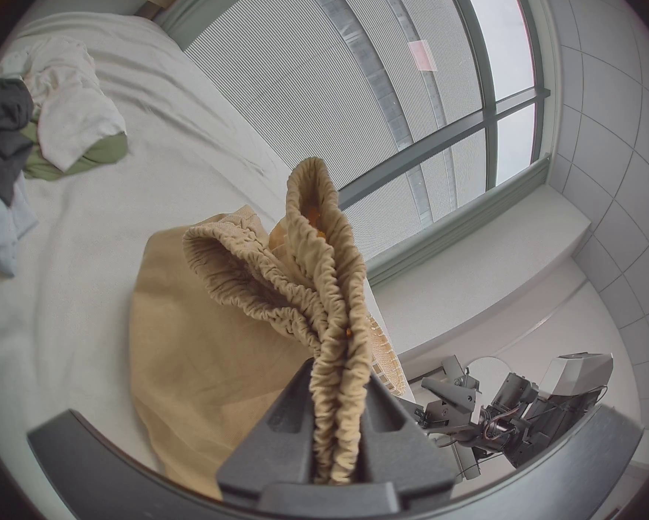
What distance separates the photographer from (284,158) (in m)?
1.116

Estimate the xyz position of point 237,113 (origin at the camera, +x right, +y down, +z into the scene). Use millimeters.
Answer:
(-408, -673, 708)

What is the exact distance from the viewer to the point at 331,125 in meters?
1.039

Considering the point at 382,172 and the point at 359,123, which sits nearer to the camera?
the point at 359,123

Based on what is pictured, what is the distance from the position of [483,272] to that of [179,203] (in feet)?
7.397

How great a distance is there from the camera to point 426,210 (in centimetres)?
160.7

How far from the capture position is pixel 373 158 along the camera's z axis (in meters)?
1.275

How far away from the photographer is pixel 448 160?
4.189 ft

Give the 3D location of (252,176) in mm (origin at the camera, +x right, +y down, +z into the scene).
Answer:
(-216, -249, 530)

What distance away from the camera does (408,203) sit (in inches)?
58.80

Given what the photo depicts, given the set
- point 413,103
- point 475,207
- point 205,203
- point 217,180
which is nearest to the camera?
point 205,203

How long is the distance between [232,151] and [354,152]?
0.962 metres

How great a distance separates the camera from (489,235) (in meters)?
1.641

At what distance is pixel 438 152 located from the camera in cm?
120.9

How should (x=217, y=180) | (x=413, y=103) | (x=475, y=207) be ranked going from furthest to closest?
(x=475, y=207)
(x=413, y=103)
(x=217, y=180)

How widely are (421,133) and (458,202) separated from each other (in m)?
0.857

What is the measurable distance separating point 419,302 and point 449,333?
456mm

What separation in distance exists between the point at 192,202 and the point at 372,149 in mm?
1284

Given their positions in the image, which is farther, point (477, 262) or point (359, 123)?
point (477, 262)

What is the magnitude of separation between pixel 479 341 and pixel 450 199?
5.460 feet

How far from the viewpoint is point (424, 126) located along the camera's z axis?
112.6 cm

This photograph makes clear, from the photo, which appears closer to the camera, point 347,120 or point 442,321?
point 347,120

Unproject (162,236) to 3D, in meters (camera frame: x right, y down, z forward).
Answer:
(-0.206, -0.030, 0.201)
